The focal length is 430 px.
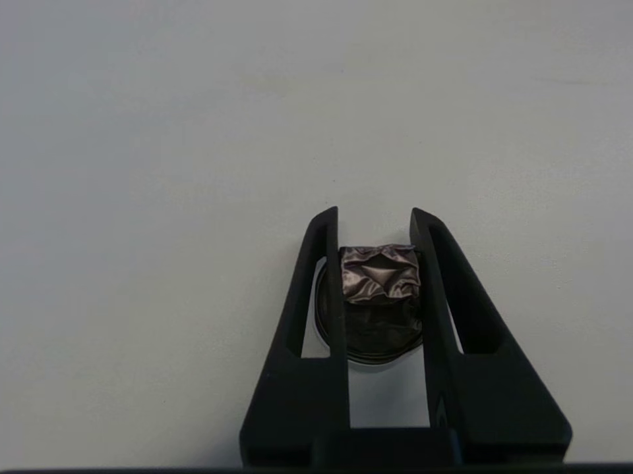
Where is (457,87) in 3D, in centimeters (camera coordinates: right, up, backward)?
(4.9, 5.2, -14.4)

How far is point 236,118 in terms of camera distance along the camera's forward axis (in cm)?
13.9

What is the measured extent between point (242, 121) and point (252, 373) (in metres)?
0.08

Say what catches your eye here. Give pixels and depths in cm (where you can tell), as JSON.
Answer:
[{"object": "small dark grey-black coffee capsule", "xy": [378, 299]}, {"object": "white desk", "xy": [115, 164], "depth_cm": 13.3}]

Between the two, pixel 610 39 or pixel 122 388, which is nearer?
pixel 122 388

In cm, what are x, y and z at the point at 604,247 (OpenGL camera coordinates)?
(9.1, -0.3, -12.7)

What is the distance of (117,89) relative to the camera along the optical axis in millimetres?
142

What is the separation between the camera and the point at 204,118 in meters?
0.14

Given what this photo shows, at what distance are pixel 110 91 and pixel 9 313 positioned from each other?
0.239 feet

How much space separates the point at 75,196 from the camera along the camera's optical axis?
130mm

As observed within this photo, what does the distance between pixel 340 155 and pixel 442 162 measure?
33 millimetres

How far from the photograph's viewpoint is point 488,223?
0.13 meters

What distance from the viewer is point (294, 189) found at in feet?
0.43

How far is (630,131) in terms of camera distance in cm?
14.0

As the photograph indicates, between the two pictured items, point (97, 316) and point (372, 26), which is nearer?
point (97, 316)

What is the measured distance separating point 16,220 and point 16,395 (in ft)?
0.16

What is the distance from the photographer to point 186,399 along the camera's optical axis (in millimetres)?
113
